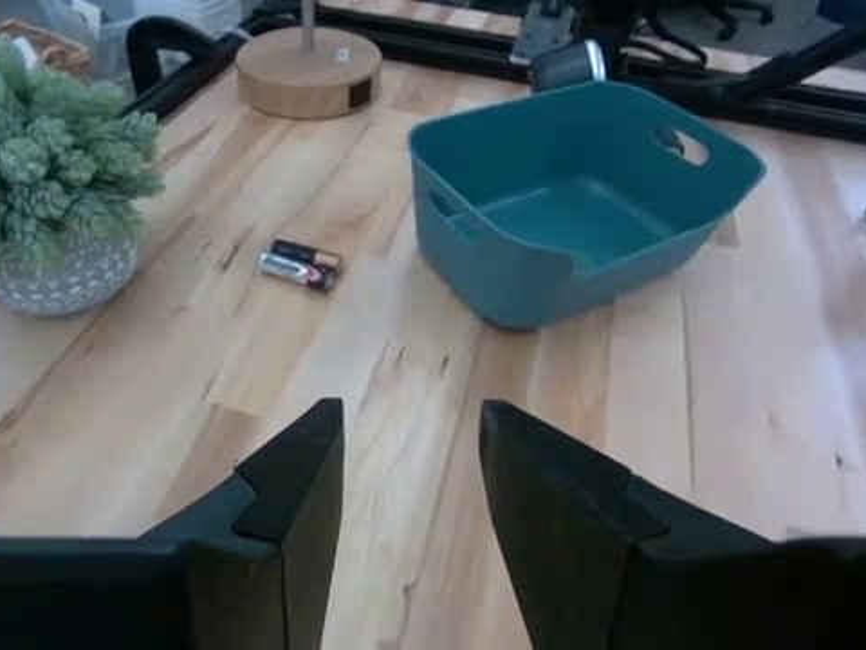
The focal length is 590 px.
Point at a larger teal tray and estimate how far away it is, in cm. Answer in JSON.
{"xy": [580, 188], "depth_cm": 46.2}
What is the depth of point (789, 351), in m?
0.357
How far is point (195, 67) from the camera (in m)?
0.564
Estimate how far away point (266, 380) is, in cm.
33.0
